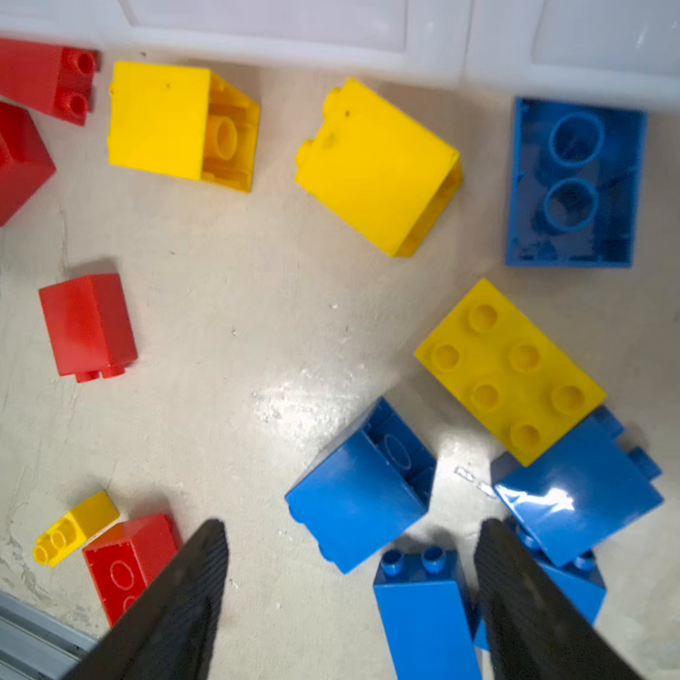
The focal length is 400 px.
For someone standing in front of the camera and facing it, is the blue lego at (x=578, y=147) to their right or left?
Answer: left
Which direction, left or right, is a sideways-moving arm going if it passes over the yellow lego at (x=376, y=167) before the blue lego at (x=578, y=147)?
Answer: right
